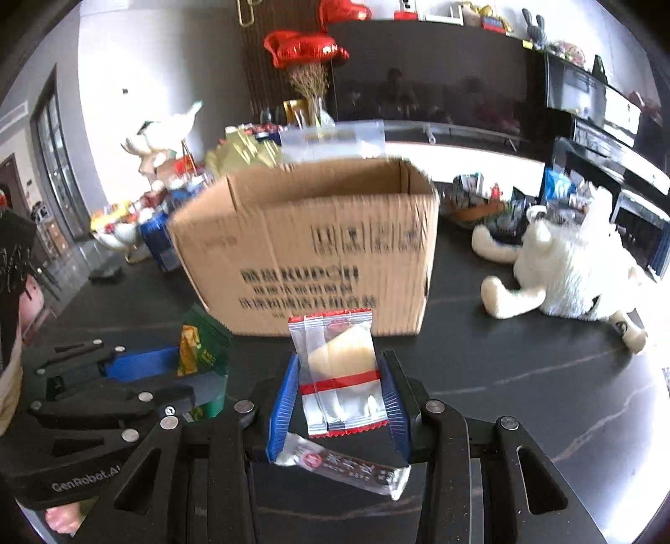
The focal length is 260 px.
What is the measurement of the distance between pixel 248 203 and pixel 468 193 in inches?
13.89

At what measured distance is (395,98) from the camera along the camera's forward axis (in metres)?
1.198

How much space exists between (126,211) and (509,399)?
77.3 cm

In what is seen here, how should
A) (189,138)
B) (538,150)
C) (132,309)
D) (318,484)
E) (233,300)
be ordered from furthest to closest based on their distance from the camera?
(189,138) > (538,150) > (132,309) > (233,300) > (318,484)

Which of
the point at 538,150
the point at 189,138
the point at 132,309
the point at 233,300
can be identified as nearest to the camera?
the point at 233,300

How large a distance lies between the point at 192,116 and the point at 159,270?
369 millimetres

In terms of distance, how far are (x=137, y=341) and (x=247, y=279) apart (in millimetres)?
242

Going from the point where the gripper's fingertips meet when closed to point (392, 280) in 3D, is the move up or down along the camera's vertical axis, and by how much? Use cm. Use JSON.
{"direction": "up", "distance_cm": 4.3}

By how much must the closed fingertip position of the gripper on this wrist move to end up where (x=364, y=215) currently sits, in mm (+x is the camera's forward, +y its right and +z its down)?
(46, 17, -88)

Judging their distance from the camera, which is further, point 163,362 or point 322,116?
point 322,116

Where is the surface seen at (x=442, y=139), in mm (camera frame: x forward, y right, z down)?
(1176, 571, -826)

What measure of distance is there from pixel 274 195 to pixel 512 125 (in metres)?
1.644

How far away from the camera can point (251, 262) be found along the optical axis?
21.0 cm

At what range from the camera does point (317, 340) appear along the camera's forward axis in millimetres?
124

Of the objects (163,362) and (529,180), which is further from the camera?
(529,180)

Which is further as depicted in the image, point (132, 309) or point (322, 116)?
point (322, 116)

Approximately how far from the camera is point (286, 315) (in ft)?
0.831

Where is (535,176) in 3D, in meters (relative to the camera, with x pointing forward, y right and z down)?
(1.009, 1.076, -0.613)

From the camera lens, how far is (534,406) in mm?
182

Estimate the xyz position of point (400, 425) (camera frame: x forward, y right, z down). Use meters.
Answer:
(0.076, 0.021, 0.046)

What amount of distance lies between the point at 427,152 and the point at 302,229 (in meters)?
1.243

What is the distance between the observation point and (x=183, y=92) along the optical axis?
5.856 ft

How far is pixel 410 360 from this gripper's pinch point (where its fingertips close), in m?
0.142

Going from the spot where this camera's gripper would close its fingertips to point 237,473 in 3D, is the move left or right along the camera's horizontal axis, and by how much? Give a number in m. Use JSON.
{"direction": "left", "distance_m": 0.027}

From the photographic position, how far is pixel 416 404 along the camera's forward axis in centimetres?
7.8

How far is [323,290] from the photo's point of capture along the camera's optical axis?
0.745 ft

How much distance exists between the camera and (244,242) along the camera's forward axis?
0.196 meters
